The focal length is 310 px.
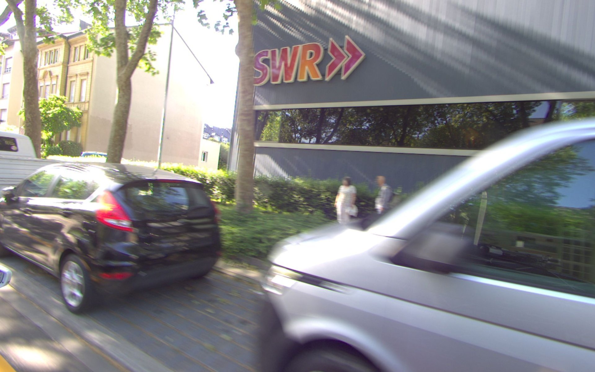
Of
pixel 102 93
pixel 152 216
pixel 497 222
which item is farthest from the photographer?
pixel 102 93

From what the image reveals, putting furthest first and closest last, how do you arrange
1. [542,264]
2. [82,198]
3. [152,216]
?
[82,198], [152,216], [542,264]

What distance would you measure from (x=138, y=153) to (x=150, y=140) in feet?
6.00

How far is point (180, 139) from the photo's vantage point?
3435 cm

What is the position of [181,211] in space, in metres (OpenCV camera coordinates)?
(-1.28, 0.18, 3.32)

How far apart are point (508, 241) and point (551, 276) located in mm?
1621

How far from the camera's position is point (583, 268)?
225cm

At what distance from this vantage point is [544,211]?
3.94 feet

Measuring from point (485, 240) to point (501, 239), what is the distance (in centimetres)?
6

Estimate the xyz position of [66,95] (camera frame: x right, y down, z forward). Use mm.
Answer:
(-21708, -8843, 28613)

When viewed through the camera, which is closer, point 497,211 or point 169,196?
point 497,211

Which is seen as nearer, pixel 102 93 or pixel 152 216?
pixel 152 216

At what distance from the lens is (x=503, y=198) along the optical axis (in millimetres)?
1295

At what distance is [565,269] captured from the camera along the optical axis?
2.37m

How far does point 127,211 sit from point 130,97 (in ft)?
25.9

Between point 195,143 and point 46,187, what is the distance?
112 feet

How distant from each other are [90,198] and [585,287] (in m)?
4.35

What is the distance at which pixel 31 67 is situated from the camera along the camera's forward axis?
11.8 meters

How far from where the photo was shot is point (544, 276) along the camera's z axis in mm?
2455

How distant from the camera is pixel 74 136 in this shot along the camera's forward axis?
90.2ft

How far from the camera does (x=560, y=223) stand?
1.09m

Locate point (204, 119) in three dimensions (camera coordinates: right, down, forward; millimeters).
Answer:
(-11584, -8761, 37440)

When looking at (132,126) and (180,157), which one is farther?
(180,157)
